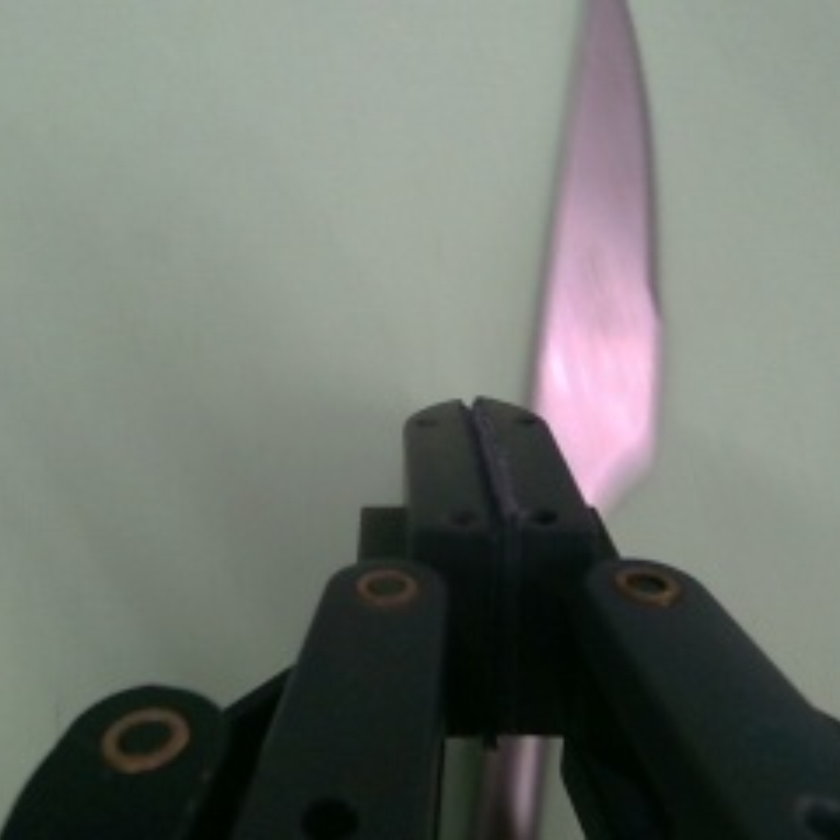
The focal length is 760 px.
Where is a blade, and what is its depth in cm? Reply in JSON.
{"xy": [600, 295], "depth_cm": 13.6}
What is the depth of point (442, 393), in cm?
13.9
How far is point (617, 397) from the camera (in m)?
0.133
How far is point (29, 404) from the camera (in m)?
0.154
